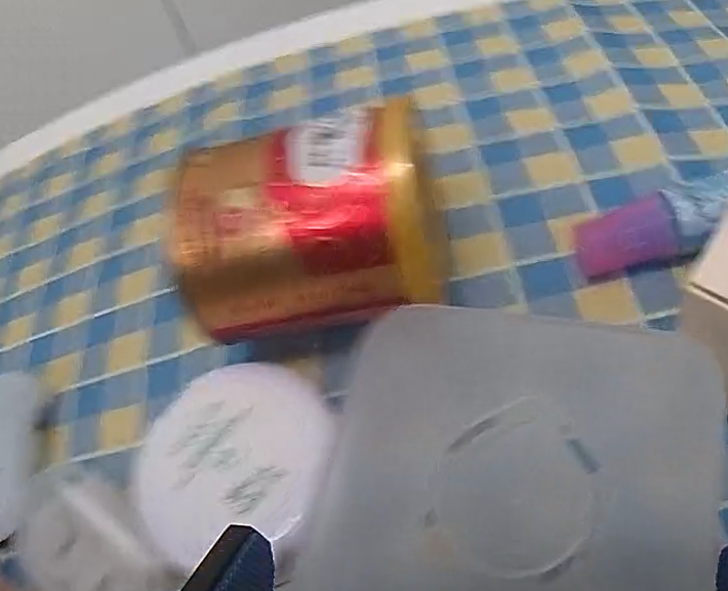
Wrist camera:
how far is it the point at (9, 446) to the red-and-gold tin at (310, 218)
Just about 13.0 centimeters.
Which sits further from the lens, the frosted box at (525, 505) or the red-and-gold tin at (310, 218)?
the red-and-gold tin
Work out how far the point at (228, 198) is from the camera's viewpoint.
The camera is 15.1 centimeters from the point at (228, 198).
